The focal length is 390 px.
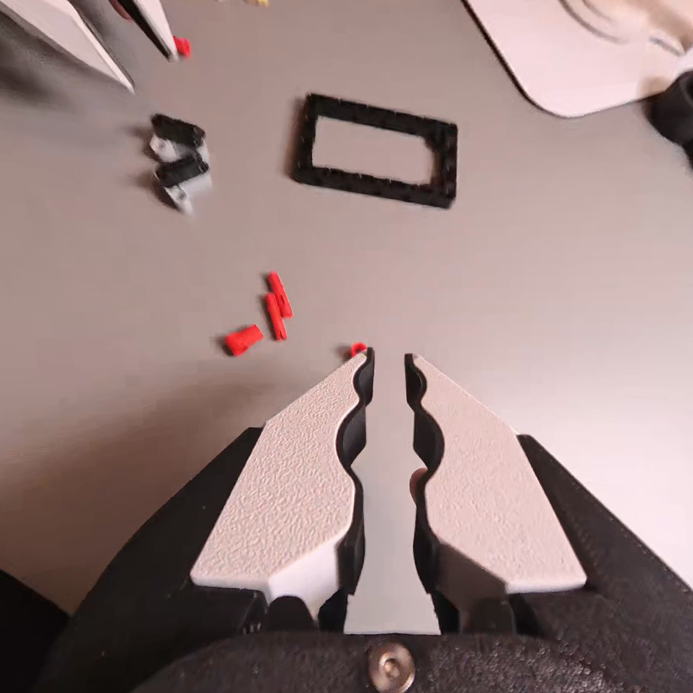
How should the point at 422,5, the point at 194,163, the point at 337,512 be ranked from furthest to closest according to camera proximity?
the point at 422,5 > the point at 194,163 > the point at 337,512

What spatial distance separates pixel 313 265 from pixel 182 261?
6.2cm

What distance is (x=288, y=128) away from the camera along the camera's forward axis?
0.24 metres

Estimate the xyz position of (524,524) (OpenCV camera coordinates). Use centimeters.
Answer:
(3.3, 3.3, 6.5)

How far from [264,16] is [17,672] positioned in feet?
1.11

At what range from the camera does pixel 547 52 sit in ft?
0.92

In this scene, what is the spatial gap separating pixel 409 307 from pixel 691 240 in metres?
0.20

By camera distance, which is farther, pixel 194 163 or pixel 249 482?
pixel 194 163

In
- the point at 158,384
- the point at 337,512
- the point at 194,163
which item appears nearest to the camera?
the point at 337,512

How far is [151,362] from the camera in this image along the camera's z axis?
189 millimetres

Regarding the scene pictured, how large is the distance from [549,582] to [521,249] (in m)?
0.21

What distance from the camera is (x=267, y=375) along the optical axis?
190mm

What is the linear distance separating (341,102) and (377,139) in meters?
0.03

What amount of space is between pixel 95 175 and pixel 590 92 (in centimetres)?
30.5

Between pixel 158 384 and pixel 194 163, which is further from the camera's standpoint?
pixel 194 163

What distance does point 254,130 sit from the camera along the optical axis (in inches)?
9.45

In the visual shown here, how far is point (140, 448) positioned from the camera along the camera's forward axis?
17.5 centimetres

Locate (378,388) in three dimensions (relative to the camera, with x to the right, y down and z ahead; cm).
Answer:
(1.6, 2.2, 19.0)

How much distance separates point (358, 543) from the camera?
0.07m

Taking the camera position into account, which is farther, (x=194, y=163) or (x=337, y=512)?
(x=194, y=163)

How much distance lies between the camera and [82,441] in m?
0.17

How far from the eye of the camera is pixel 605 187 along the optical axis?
24.7 cm

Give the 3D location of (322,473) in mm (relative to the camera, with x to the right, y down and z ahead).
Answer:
(-5, 27, 82)
